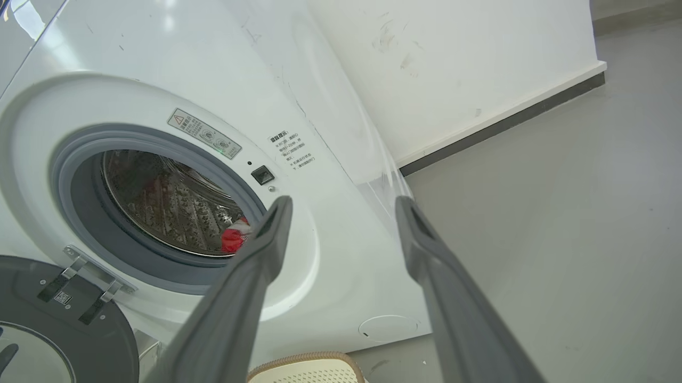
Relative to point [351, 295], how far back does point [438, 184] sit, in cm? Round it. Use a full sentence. Point [438, 184] is more remote from the camera than point [351, 295] by 43 centimeters.
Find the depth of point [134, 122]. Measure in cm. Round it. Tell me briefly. The image puts point [134, 122] at a depth of 30 centimeters.
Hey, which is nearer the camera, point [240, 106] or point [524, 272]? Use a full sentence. For point [240, 106] versus point [524, 272], closer to the camera is point [240, 106].
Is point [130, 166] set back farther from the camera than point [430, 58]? Nope.
